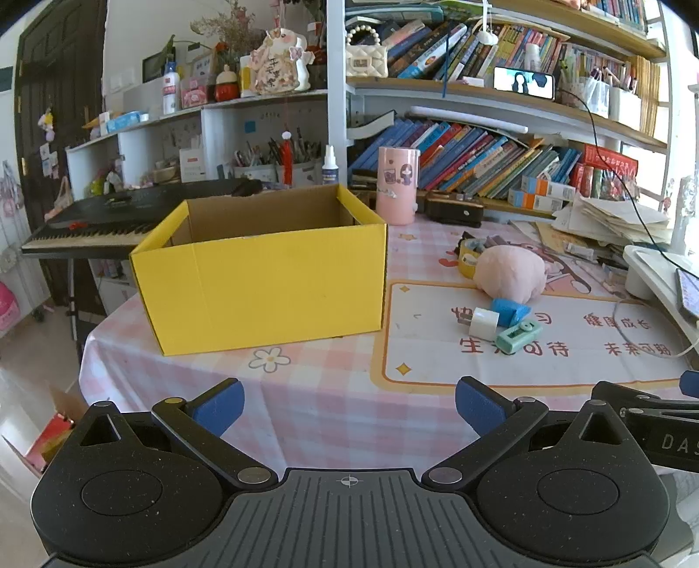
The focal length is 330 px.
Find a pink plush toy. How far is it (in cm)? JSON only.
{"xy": [511, 273], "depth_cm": 34.5}
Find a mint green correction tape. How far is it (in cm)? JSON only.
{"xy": [518, 335], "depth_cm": 30.7}
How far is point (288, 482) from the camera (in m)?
0.058
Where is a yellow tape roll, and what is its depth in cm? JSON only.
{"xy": [470, 258], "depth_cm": 39.5}
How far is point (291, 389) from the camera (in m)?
0.273
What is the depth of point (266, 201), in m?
0.441
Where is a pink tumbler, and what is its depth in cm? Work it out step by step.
Location: (396, 186)
Edge pixels: (376, 185), (417, 187)
Apparent span = sqrt((417 - 376)^2 + (187 - 185)^2) = 41 px
Real span: about 8.2 cm
Distance = focal length * real span / apparent span = 330 * 8.2 / 41 = 66.0 cm
